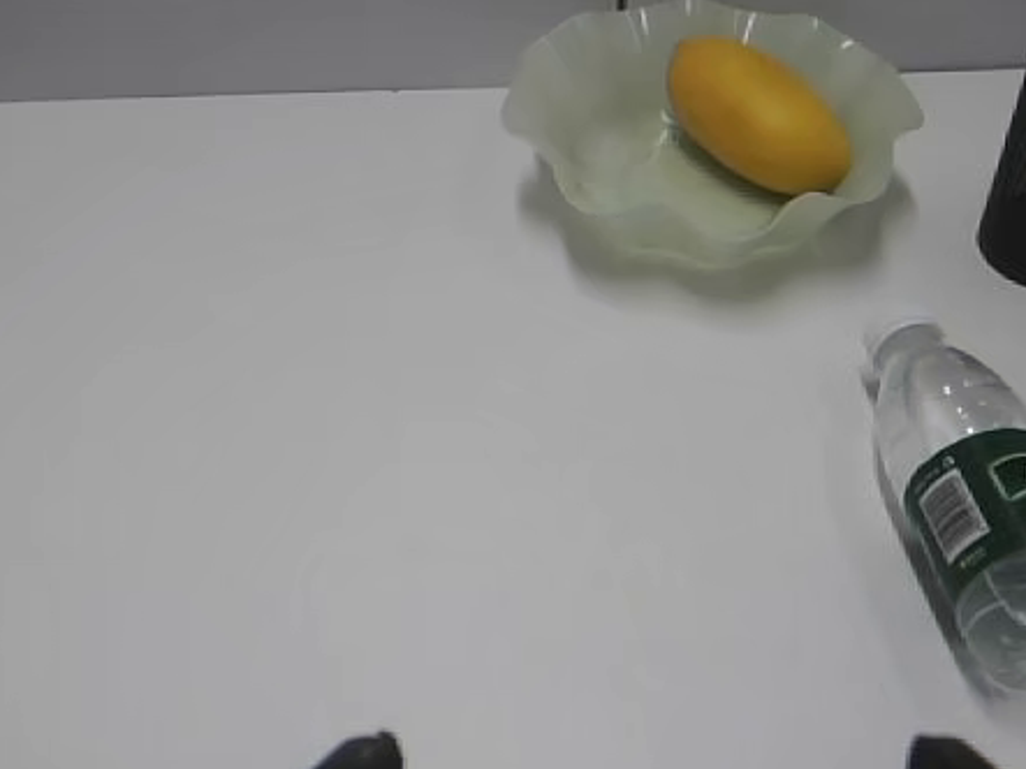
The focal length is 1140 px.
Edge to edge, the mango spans six centimetres.
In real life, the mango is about eleven centimetres long.
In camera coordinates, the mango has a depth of fifty-nine centimetres.
